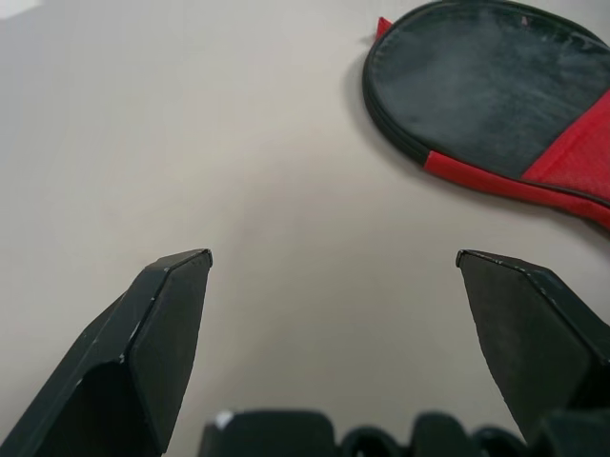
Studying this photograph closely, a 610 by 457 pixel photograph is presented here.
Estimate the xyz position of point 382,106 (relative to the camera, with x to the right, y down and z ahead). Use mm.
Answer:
(46, -74, 220)

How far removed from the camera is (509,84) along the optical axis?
232mm

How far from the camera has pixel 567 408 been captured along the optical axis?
0.207ft

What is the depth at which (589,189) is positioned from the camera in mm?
192

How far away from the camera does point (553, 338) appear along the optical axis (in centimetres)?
6.6

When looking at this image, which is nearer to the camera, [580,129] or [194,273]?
[194,273]

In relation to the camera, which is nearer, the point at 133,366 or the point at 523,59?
the point at 133,366

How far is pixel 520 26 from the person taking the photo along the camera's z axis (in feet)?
0.842

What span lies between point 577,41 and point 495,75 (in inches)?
2.57

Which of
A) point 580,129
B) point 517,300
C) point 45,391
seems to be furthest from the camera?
point 580,129

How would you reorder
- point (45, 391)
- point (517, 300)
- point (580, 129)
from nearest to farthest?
1. point (45, 391)
2. point (517, 300)
3. point (580, 129)

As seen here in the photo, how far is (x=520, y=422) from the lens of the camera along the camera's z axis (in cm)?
7.4

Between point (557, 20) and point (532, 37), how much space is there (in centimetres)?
1.9

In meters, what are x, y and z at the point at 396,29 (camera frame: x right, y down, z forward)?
(0.061, -0.135, 0.249)

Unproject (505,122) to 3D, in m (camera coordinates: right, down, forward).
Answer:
(0.117, -0.064, 0.217)

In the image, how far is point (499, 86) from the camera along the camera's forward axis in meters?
0.232

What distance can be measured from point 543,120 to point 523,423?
202 mm

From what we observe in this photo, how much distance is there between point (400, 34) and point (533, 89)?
0.091 m

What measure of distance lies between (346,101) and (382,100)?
0.023 meters

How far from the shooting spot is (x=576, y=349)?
0.062m

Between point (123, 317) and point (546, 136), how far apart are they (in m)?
0.234

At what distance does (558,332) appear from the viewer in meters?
0.066
